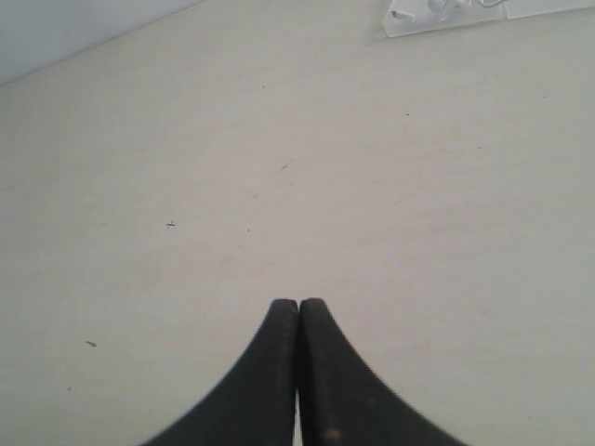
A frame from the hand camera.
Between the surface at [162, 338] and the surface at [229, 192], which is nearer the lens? surface at [162, 338]
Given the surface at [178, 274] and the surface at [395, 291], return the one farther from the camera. surface at [178, 274]
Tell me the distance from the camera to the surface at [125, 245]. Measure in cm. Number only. 39.5
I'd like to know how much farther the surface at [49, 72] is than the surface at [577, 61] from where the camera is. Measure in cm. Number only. 46.4
